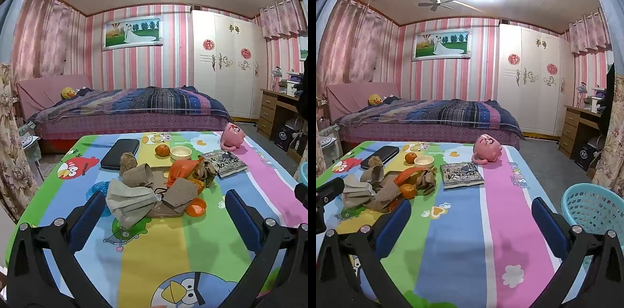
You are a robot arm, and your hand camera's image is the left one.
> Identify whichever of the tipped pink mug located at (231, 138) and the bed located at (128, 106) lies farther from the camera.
the bed
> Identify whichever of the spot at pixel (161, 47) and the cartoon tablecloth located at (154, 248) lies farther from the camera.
the spot at pixel (161, 47)
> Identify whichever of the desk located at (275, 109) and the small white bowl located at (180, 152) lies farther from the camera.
the desk
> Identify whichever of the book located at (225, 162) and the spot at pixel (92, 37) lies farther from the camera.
the spot at pixel (92, 37)
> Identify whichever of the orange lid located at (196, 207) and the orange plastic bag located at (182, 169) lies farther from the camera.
the orange plastic bag
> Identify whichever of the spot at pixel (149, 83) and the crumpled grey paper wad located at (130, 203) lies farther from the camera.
the spot at pixel (149, 83)
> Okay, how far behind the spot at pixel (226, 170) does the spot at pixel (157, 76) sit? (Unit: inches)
roughly 96.0 in
